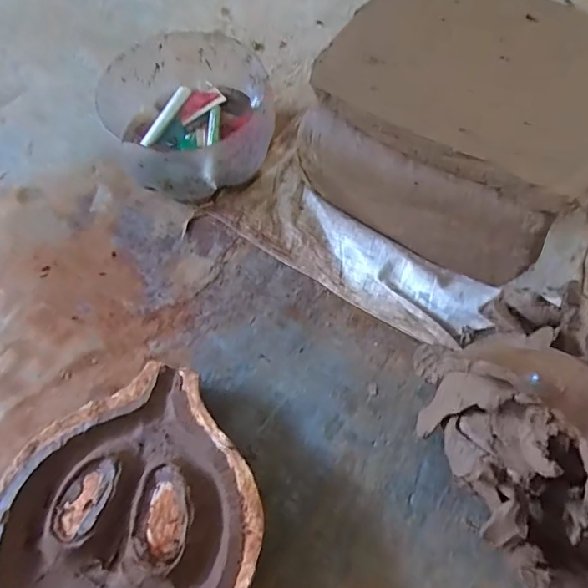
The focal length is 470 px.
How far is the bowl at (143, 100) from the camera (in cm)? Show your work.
Edge pixels: (96, 111), (274, 111)
Real size ≈ 26.8 cm
Size in the image = 274 - 96 = 178 px
Distance = focal length * real size / size in the image = 470 * 26.8 / 178 = 70.8 cm
